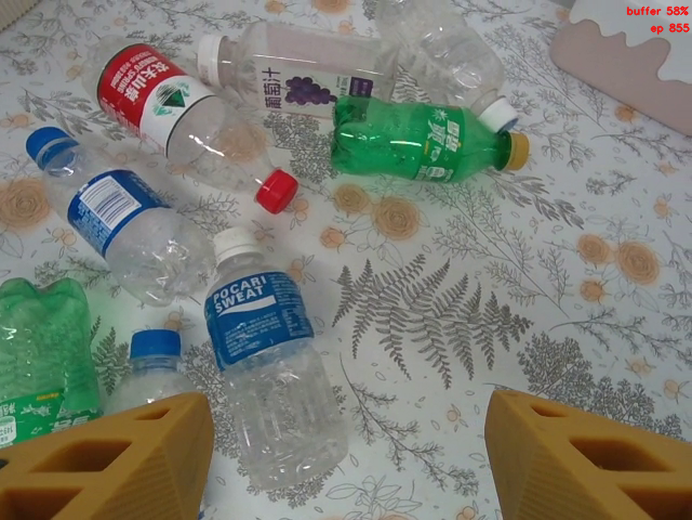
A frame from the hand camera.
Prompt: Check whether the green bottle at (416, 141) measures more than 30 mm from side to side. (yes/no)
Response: yes

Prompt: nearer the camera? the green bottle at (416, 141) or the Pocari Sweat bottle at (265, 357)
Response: The Pocari Sweat bottle is the nearer one.

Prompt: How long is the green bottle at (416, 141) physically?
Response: Around 145 mm long.

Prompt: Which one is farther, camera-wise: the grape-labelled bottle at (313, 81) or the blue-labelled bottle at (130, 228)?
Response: The grape-labelled bottle is more distant.

